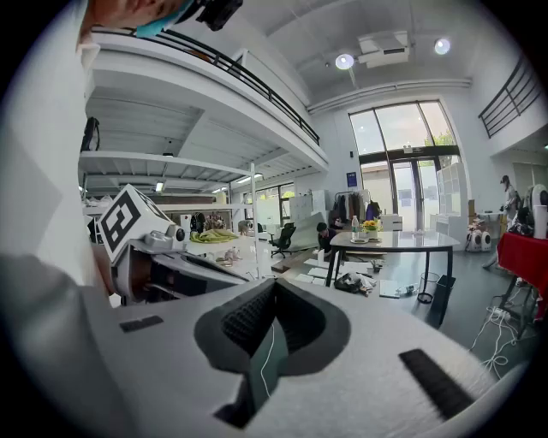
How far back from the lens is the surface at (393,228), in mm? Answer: The camera is 2866 mm from the surface at (393,228).
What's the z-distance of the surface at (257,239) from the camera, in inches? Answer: The surface at (257,239) sits about 66.8 in away.
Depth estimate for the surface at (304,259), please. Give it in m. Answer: It's roughly 2.828 m from the lens.
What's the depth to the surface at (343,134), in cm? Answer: 376.3 cm from the camera.
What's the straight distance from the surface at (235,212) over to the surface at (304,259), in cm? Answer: Approximately 185.4 cm.
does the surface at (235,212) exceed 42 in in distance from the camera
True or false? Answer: True.
